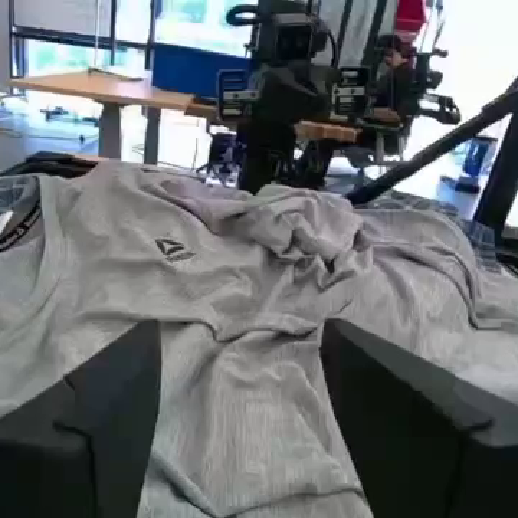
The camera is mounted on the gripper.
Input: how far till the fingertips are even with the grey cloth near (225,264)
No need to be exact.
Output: The fingertips would draw even with the grey cloth near (225,264) after a forward move of 12 inches.
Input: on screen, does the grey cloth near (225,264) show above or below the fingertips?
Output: In the image, the grey cloth near (225,264) is above the fingertips.
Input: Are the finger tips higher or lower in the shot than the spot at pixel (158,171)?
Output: The finger tips are lower in the shot.
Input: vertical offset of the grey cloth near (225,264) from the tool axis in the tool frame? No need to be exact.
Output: In gripper coordinates, the vertical correction needed to align with the grey cloth near (225,264) is 4 inches down.
